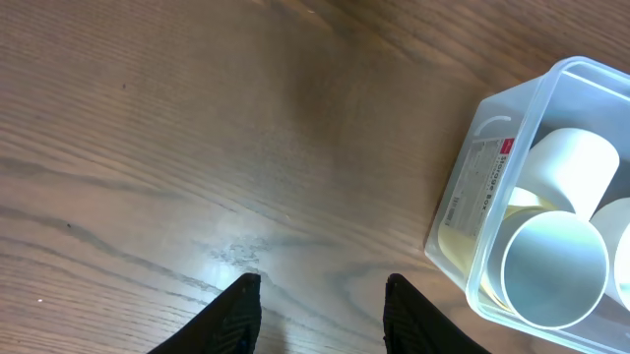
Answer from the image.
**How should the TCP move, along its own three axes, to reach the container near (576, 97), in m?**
Go 0.192 m to the right, 0.024 m up and 0.167 m forward.

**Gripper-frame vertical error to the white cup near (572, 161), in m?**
The TCP, moving up or down in gripper coordinates to center on the white cup near (572, 161), needs to go 0.021 m down.

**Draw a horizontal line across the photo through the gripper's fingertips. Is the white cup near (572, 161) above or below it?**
In the photo, the white cup near (572, 161) is above the gripper's fingertips.

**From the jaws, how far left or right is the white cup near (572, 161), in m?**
Around 0.194 m to the right.

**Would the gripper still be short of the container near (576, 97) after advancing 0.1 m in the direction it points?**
Yes.

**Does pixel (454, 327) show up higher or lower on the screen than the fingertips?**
Pixel (454, 327) is lower in the picture.

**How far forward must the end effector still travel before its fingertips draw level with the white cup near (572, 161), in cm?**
15.1 cm or so.

